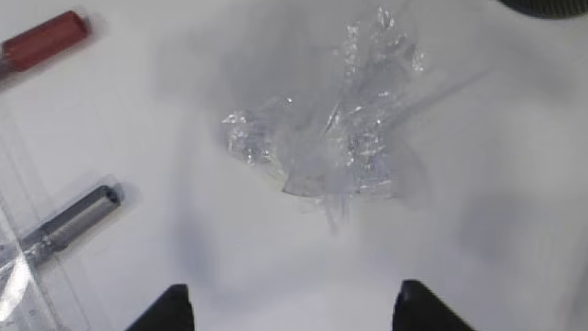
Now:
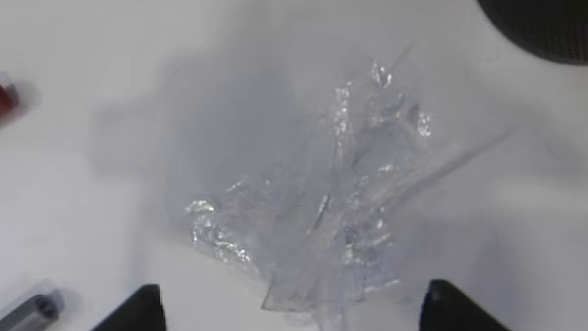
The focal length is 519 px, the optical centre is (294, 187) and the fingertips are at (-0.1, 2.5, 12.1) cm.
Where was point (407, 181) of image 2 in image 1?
[401, 105]
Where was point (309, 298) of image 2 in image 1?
[319, 184]
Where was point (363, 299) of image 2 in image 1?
[360, 193]
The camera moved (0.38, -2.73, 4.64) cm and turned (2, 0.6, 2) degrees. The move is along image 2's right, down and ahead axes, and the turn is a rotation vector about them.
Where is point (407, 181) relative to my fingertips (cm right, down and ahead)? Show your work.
In image 1: (401, 105)
Lens distortion: small
With the camera's turn undone = (401, 105) rotated by (-2, -0.6, -2) degrees = (392, 120)
Parallax in y = 120 - 181 = -61 px
Pixels from centre = 120 - 187 = -67 px
Depth = (focal length * move down - pixels from centre * move ahead) / parallax = (519 * (-2.73) - (-67) * 4.64) / (-61) = (-1416.87 - (-310.88)) / (-61) = -1105.99 / (-61) = 18.1 cm
Right of the camera = (x - centre x) * depth / focal length = (407 - 294) * 18.1 / 519 = 3.9 cm
Down from the camera = (y - centre y) * depth / focal length = (181 - 187) * 18.1 / 519 = -0.2 cm
From the fingertips = (right, down, depth) - fingertips = (3.9, -0.2, 18.1) - (-0.1, 2.5, 12.1) = (4.0, -2.7, 6.0) cm
Would closing now pinch that exact spot? no
